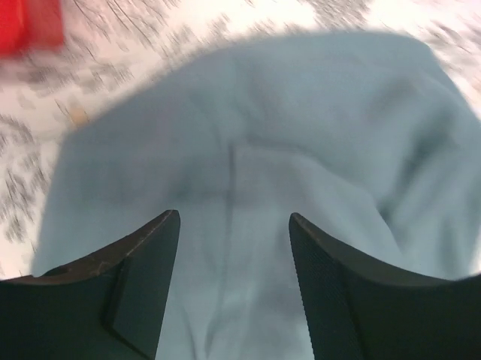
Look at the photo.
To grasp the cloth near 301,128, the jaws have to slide right.
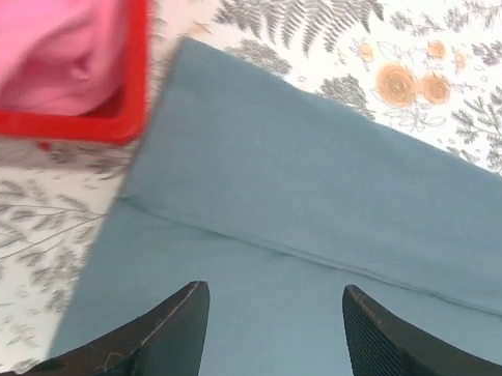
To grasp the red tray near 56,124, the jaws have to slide left.
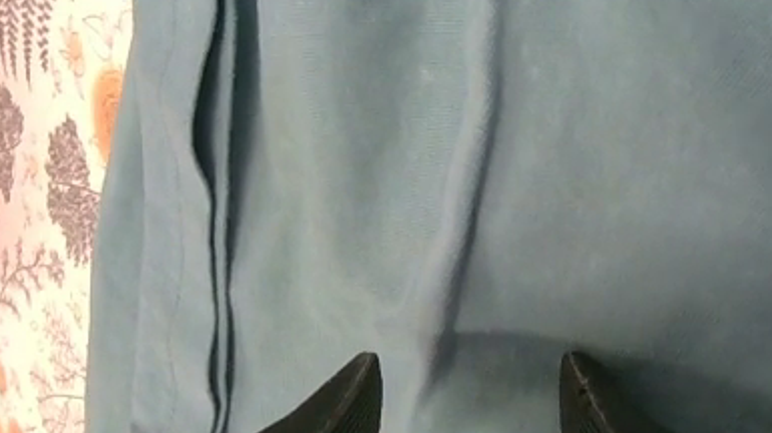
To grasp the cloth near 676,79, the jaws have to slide right.
